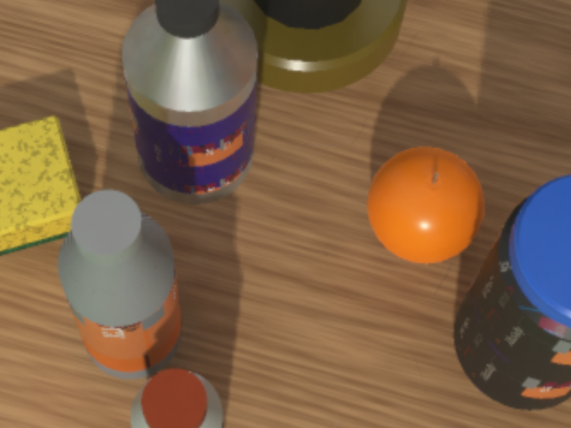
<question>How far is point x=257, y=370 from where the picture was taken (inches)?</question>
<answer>25.4</answer>
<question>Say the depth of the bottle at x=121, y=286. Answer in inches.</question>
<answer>20.8</answer>
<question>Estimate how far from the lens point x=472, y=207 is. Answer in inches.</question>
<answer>24.9</answer>
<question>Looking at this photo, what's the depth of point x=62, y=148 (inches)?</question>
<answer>25.9</answer>
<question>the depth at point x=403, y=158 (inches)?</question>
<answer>25.2</answer>
